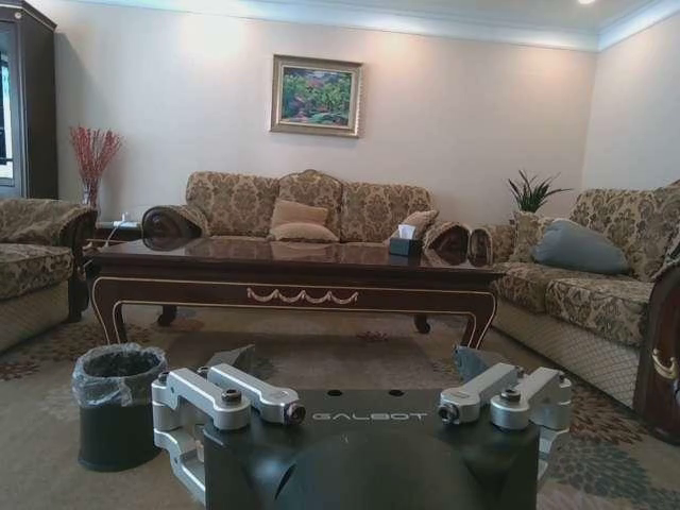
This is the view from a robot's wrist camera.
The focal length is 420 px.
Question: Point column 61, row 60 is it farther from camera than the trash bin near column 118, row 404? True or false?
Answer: True.

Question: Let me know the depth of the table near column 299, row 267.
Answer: 166.9 centimetres.

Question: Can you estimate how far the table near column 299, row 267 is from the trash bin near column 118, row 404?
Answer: 80.7 centimetres.

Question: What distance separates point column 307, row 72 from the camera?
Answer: 360.8 centimetres.

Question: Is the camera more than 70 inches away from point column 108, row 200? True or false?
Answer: True.

